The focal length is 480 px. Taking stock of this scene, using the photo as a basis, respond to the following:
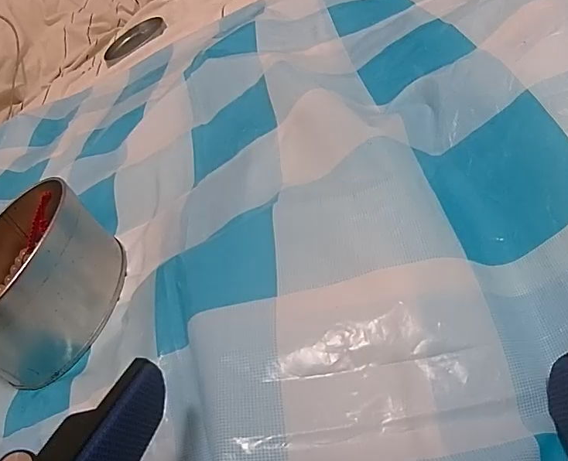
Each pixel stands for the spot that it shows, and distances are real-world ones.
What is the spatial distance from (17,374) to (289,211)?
0.498 feet

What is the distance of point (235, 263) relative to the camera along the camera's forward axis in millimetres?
155

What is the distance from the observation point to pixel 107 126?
0.38 metres

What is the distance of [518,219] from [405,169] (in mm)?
39

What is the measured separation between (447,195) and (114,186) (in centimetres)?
20.8

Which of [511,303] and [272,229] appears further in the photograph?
[272,229]

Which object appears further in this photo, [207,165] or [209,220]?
[207,165]

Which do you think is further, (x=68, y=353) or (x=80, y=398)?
(x=68, y=353)

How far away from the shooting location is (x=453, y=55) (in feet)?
0.65

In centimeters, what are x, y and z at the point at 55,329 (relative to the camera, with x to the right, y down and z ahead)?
(-10.0, 4.1, 18.6)

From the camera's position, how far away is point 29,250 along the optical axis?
227 mm

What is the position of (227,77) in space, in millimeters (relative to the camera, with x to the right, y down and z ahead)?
(-38, -95, 288)

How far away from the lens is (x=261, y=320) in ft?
0.43

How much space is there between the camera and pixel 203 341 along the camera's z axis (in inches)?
5.48

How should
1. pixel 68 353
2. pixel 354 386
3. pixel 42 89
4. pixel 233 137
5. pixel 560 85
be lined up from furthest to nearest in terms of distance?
pixel 42 89 > pixel 233 137 > pixel 68 353 > pixel 560 85 > pixel 354 386

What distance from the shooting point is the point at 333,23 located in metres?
0.32

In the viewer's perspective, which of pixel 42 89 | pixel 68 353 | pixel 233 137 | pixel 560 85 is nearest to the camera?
pixel 560 85

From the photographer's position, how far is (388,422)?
10.2 cm

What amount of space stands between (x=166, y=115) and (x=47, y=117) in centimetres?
26.9

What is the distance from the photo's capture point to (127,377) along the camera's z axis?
10.6cm

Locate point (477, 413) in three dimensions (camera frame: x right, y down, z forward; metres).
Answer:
(0.043, 0.042, 0.096)

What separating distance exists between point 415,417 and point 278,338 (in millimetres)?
42

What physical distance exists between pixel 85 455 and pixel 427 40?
0.761ft
